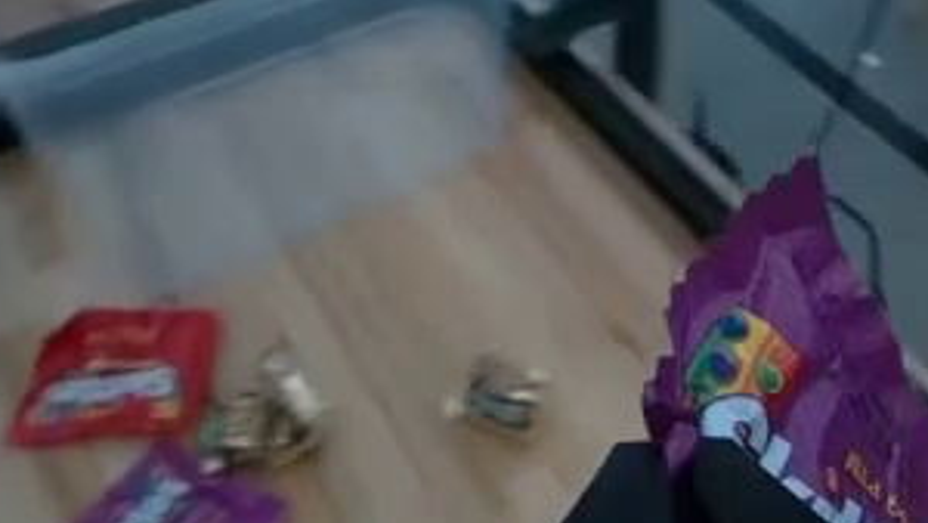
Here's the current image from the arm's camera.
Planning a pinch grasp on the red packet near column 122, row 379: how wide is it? approx. 0.079 m
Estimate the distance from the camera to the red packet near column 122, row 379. approx. 0.443 m
